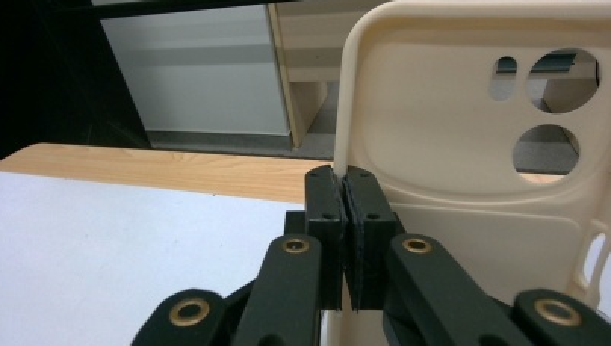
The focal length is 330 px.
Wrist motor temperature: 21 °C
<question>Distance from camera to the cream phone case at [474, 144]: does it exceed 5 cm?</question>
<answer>Yep.</answer>
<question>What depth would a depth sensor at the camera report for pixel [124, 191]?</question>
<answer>Roughly 34 cm.</answer>
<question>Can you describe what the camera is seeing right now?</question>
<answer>A black two-fingered gripper reaches over a wooden-edged table with a white surface. On the right, a large phone case with round camera cutouts stands upright in front of or between the fingers. Behind the table there are pale panels and a dark shape at the upper left.</answer>
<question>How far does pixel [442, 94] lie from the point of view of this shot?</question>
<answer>Roughly 12 cm.</answer>
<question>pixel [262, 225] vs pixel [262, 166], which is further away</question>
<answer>Pixel [262, 166].</answer>
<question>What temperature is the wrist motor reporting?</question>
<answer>21 °C</answer>
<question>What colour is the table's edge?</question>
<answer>The table's edge is a light wood brown.</answer>
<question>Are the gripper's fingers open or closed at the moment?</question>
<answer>The gripper looks closed, or very nearly so, with its fingertips together.</answer>
